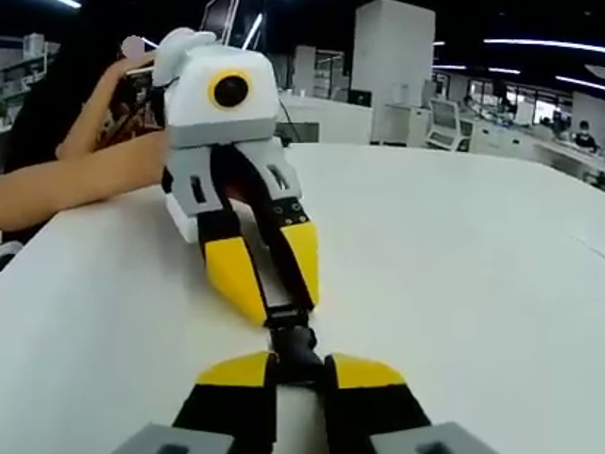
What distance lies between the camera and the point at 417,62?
4.128m

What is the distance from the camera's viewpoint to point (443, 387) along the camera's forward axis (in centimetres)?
12.1

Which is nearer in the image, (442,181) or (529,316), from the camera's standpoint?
(529,316)

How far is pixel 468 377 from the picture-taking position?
0.125 metres

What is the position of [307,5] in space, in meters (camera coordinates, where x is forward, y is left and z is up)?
(4.614, -0.092, 4.110)

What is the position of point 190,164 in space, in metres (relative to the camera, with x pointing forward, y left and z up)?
(0.180, 0.070, 0.039)

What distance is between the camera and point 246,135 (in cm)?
18.8

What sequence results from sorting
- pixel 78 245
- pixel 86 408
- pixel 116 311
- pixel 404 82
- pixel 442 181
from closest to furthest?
pixel 86 408
pixel 116 311
pixel 78 245
pixel 442 181
pixel 404 82

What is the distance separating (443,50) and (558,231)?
6.310 meters

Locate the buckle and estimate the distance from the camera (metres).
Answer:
(293, 345), 0.137 metres

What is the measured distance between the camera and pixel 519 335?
0.492 feet

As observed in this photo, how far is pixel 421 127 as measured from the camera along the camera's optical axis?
358.0 cm

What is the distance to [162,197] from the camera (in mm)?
311

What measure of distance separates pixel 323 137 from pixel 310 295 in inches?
82.25

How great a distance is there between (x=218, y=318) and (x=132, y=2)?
19.470 ft

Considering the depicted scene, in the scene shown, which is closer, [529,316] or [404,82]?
[529,316]

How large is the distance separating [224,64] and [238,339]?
0.483 ft

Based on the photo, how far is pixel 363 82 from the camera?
462.4 cm
